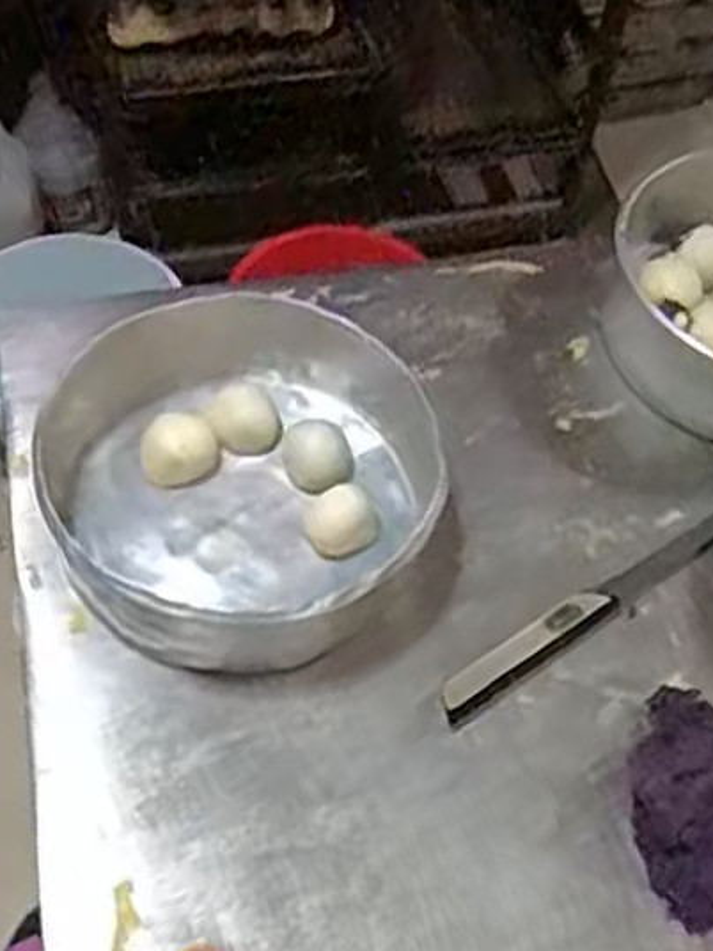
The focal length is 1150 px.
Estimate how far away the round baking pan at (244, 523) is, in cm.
63.6
